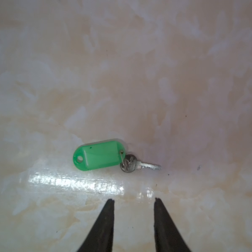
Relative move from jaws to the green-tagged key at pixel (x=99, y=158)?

Travel 3.0 centimeters left, 0.4 centimeters up and 4.3 centimeters forward.

